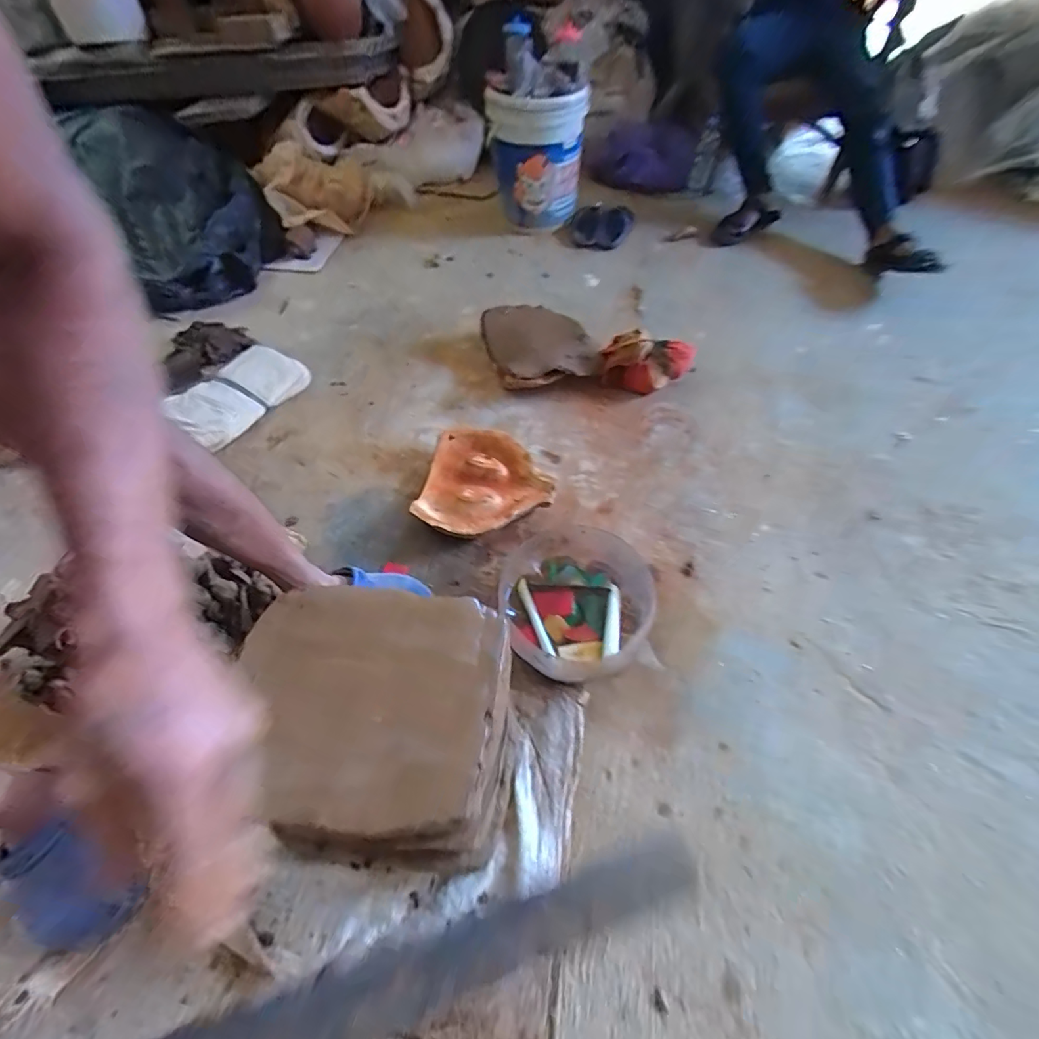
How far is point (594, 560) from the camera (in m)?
0.75
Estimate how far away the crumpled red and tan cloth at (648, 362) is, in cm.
116.9
